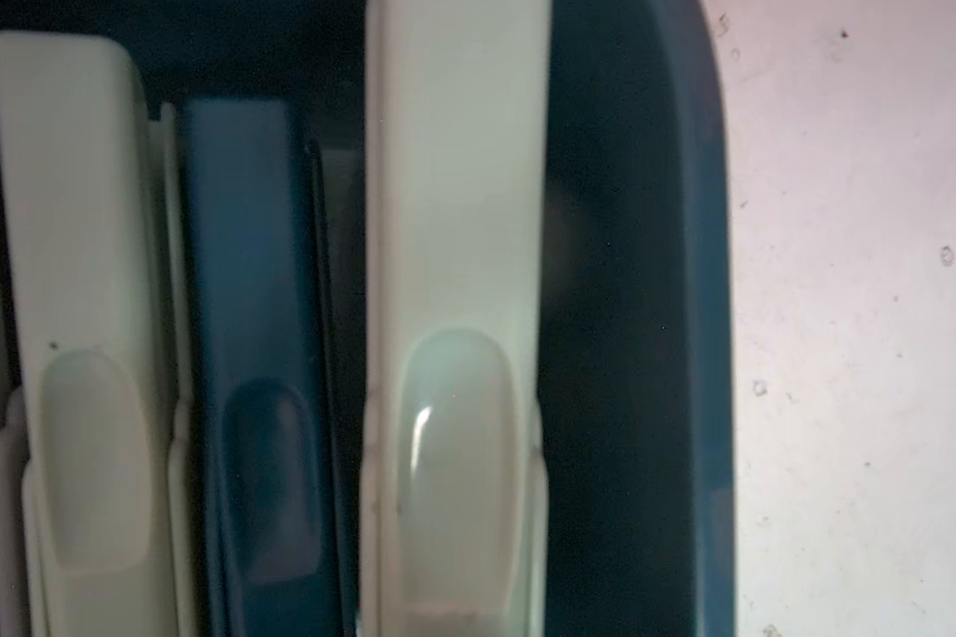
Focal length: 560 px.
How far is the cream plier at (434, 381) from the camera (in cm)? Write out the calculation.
Physical size ≈ 2.2 cm
Edge pixels: (368, 380), (537, 383)
Size in pixels = √((537 − 368)² + (383 − 380)²) = 169 px
Depth = focal length × physical size / size in pixels = 560 × 2.2 / 169 = 7.3 cm
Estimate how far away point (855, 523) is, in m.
0.167
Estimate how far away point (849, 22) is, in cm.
15.8
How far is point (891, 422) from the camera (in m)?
0.168
